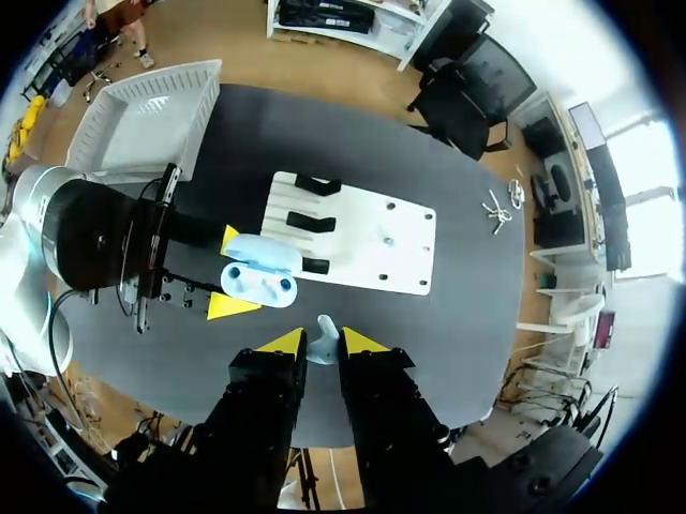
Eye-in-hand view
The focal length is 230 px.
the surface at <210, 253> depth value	315 millimetres.
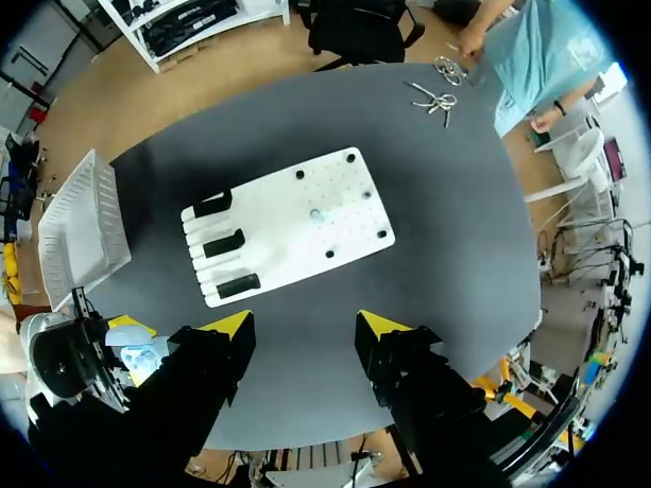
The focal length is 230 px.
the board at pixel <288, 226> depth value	312 millimetres.
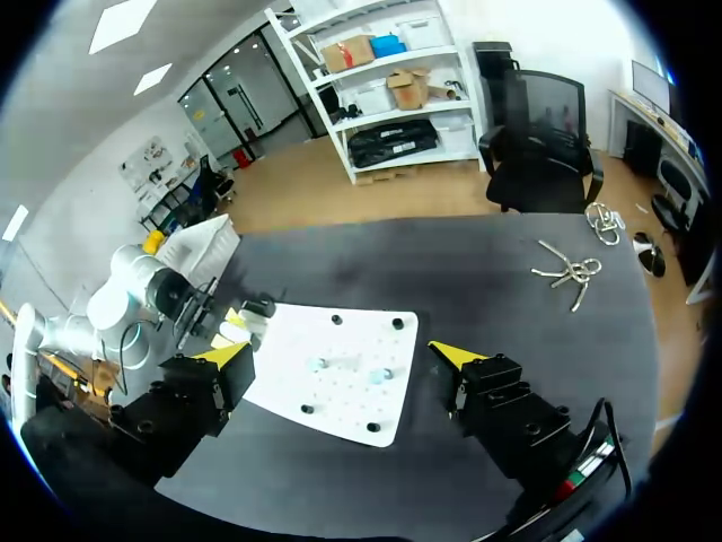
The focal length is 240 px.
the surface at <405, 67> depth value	1350 millimetres.
